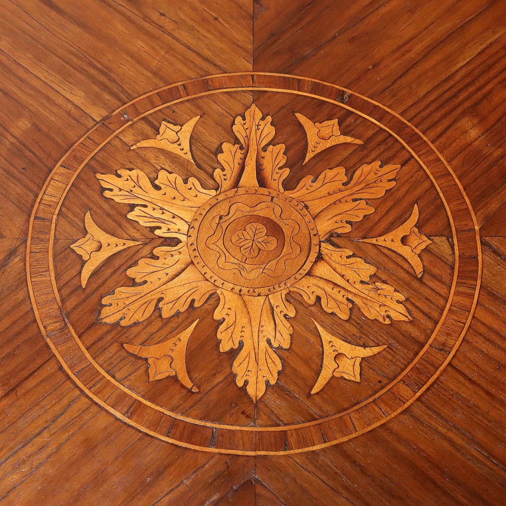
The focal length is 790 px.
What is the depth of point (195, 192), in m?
0.51
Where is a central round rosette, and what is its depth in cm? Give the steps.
Position in the image: (252, 240)
Edge pixels: (189, 238), (318, 243)
Apparent size = √((318 - 189)² + (243 - 238)²) = 129 px
True size ≈ 8.1 cm
Depth = focal length × true size / apparent size = 790 × 8.1 / 129 = 49.6 cm
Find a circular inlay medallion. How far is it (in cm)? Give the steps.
Position in the image: (254, 264)
Edge pixels: (27, 261), (479, 267)
Apparent size = √((479 - 27)² + (267 - 261)²) = 452 px
True size ≈ 28.1 cm
Depth = focal length × true size / apparent size = 790 × 28.1 / 452 = 49.1 cm
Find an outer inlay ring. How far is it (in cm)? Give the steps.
Position in the image: (254, 434)
Edge pixels: (27, 261), (476, 297)
Apparent size = √((476 - 27)² + (297 - 261)²) = 450 px
True size ≈ 27.5 cm
Depth = focal length × true size / apparent size = 790 × 27.5 / 450 = 48.3 cm
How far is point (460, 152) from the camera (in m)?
0.52
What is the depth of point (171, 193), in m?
0.51
